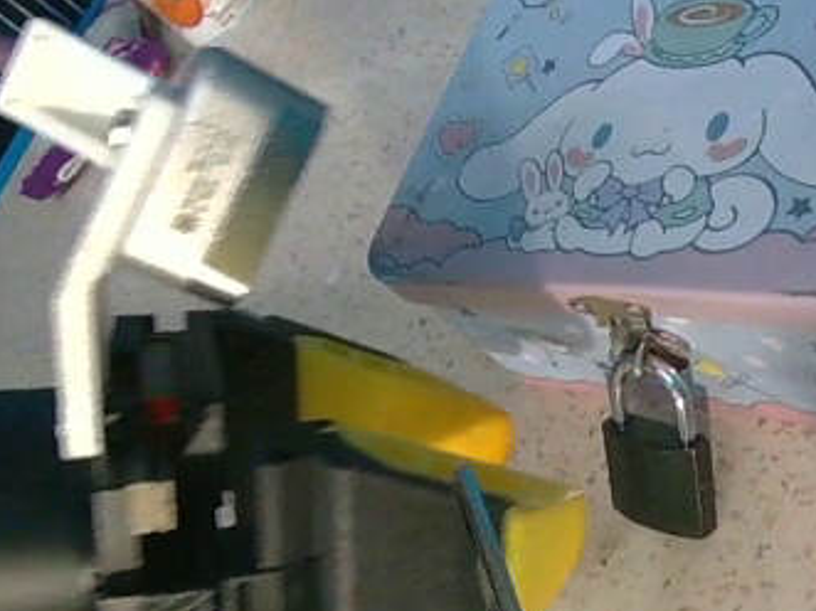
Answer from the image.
For a robot that picked up the black padlock, which way would it carry it to reach the tin box at 787,117, left or right in the frame?

Right.

To get the black padlock onto the tin box at 787,117, is the required image direction down or up?

Up.

For grasp planning: is the width of the black padlock less than 7 centimetres?

Yes.

